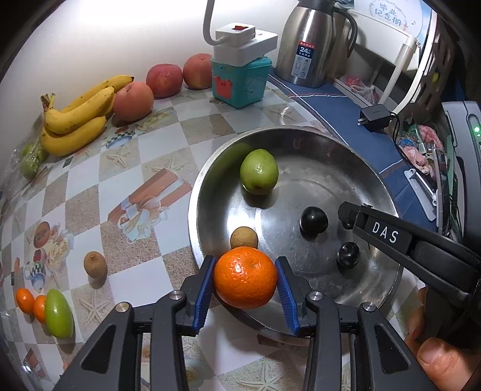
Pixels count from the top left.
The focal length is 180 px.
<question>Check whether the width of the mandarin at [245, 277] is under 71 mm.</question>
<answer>Yes.</answer>
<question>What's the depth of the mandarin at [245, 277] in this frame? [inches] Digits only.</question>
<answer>3.7</answer>
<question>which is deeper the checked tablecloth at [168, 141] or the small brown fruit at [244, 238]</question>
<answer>checked tablecloth</answer>
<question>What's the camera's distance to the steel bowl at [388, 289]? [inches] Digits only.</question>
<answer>5.0</answer>
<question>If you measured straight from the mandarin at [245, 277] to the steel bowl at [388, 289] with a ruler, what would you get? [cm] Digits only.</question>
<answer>14.9</answer>
